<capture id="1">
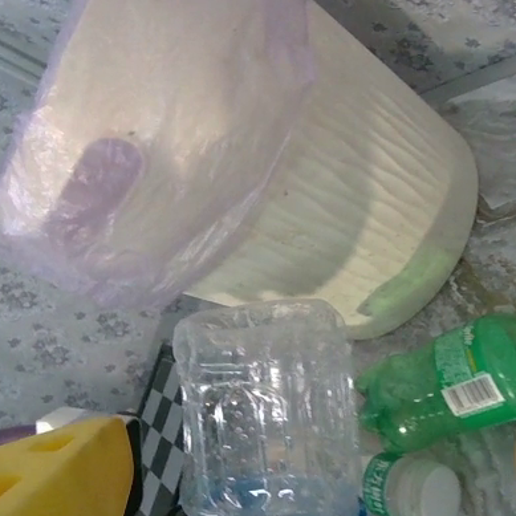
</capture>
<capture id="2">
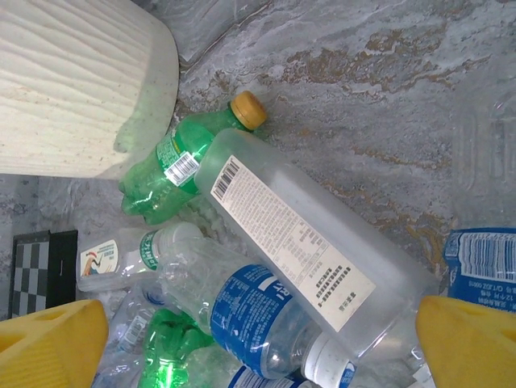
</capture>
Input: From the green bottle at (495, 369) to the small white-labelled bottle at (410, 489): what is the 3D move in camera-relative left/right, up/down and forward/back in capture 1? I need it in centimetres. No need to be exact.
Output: 4 to the left, 8 down, 2 forward
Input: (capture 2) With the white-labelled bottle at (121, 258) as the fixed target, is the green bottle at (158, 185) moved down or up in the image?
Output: down
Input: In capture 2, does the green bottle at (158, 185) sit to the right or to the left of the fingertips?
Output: left
